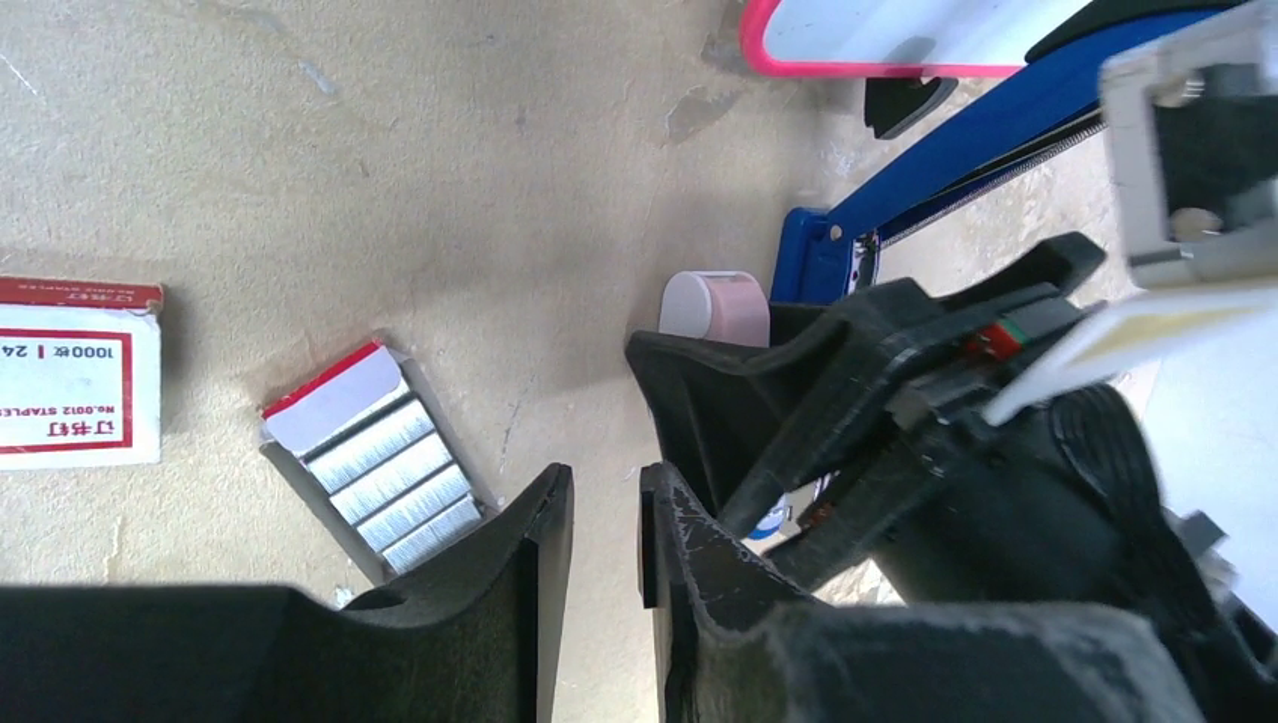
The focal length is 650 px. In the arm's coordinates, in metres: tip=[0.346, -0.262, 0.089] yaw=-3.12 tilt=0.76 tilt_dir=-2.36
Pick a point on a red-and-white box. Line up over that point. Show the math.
Red-and-white box: pixel (77, 324)
Spot straight below the gripper: (488, 381)
Gap right in the picture ≈ -0.092 m
Gap up in the picture ≈ 0.037 m
Picture right, in the arm's axes = (cos(yaw), sin(yaw)) = (cos(-3.12), sin(-3.12)) = (-1.000, -0.022)
Picture up, in the arm's axes = (-sin(yaw), cos(yaw)) = (0.022, -1.000)
Move = gap right × picture right + gap up × picture up = -0.092 × (-1.000, -0.022) + 0.037 × (0.022, -1.000) = (0.093, -0.035) m
Target = tip + move = (0.346, -0.262) + (0.093, -0.035) = (0.439, -0.297) m
Distance to move = √(0.093² + (-0.035)²) = 0.099 m
Lined up to begin with (within 0.02 m)? 0.099 ≥ 0.02, so no
